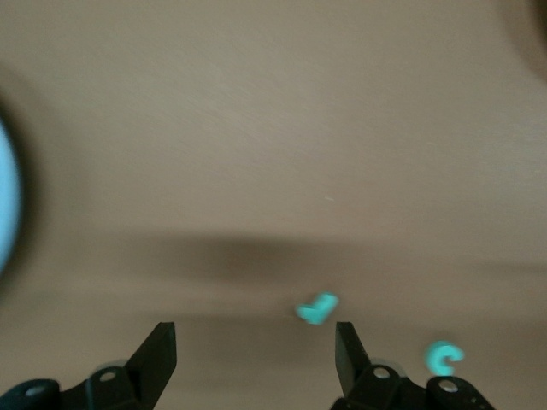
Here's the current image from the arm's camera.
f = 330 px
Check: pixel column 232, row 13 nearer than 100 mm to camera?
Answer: Nope
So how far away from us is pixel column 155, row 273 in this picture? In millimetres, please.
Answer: 228 mm
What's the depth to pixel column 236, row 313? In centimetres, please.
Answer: 24 cm
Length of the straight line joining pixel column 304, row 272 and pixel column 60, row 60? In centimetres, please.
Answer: 21 cm
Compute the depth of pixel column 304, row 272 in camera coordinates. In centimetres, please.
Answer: 24 cm
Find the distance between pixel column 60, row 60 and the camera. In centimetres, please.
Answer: 21 cm
